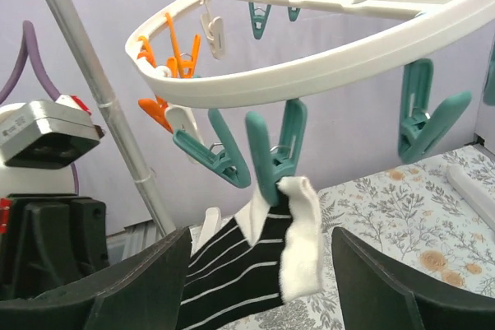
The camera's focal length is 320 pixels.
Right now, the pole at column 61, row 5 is 28.1 cm from the gripper tips.
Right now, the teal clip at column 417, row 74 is 10.3 cm from the gripper tips.
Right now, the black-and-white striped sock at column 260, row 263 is 2.2 cm from the gripper tips.
